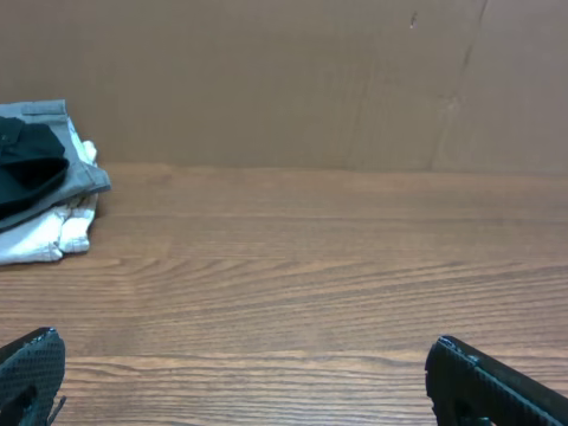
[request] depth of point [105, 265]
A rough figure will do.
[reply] 0.36 m
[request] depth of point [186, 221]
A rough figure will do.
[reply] 0.45 m
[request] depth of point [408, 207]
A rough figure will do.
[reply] 0.55 m
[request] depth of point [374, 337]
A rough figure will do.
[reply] 0.33 m
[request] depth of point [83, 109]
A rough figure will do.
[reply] 0.53 m
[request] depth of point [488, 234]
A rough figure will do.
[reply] 0.50 m
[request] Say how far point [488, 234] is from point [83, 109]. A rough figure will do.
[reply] 0.57 m
